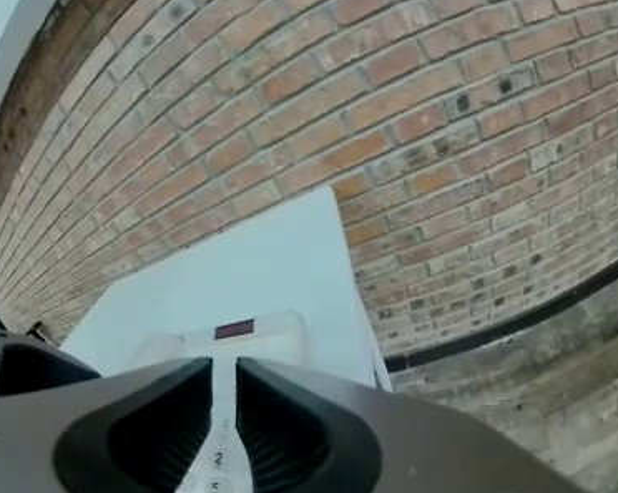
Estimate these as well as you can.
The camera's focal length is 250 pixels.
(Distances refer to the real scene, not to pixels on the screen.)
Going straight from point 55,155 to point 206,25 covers 556 mm.
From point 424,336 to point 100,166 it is 1073 mm.
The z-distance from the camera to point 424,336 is 802 mm.
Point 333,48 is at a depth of 384 mm.
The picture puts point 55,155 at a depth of 444 mm.
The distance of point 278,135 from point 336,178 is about 145 mm.
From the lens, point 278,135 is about 467 mm away.
